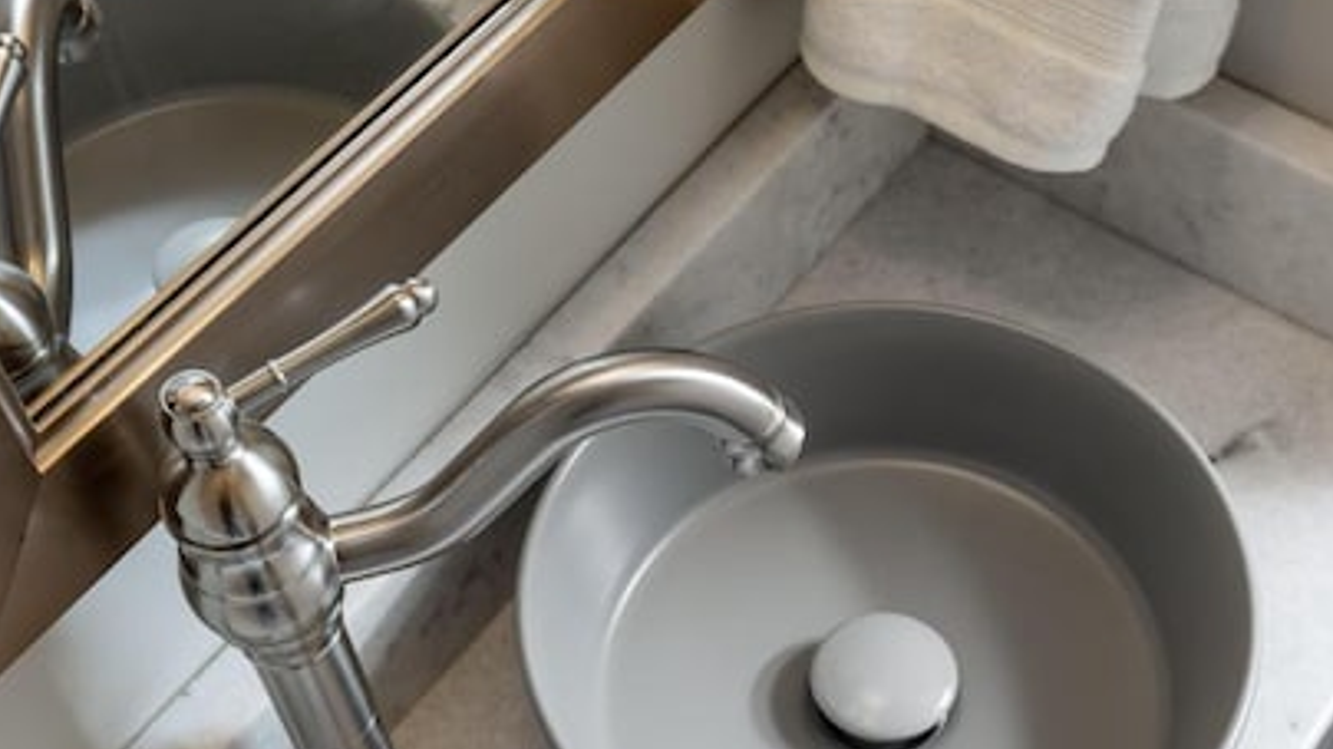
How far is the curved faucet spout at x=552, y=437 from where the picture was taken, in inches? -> 45.2
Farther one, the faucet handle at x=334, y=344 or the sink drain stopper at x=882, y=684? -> sink drain stopper
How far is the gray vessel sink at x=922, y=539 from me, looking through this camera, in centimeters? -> 144.1
